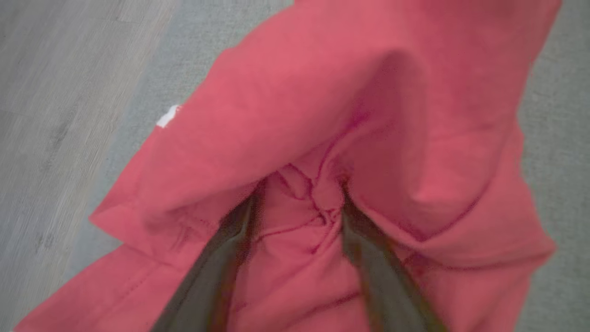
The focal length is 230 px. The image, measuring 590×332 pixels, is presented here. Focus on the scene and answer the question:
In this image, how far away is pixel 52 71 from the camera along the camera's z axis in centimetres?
57.9

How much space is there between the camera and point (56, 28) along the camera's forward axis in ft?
1.979

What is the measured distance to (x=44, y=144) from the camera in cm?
53.6
